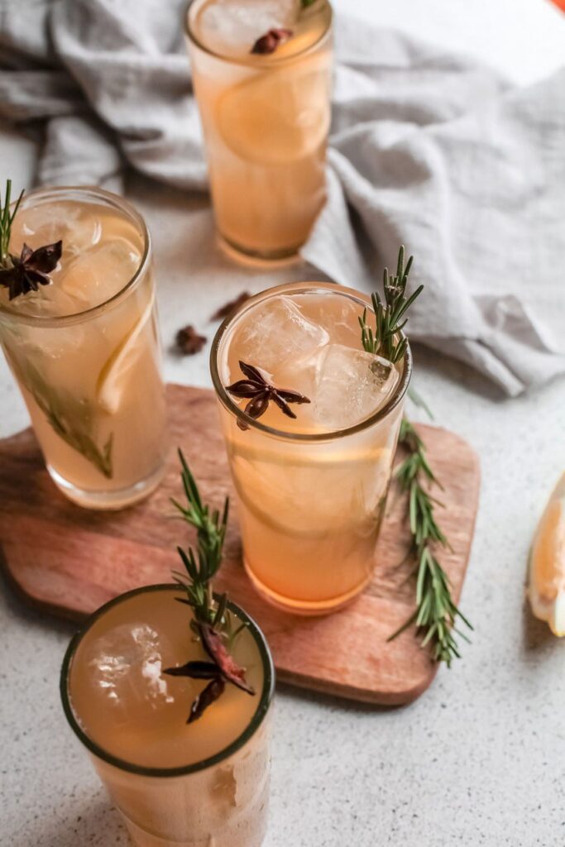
[request] Planning a pinch grasp on the star anise pod located at (211, 672): how wide is it (cm)? Number only.
[reply] 3.3
[request] How far from the camera would you say the star anise pod located at (211, 672) is (cm)? Number only.
[reply] 56.4
[request] The tall drinking glass located at (310, 450): how long (cm)? Number only.
[reply] 13.2
[request] would the tall drinking glass located at (310, 450) be more than 10 cm across
(Y/N)
[reply] N
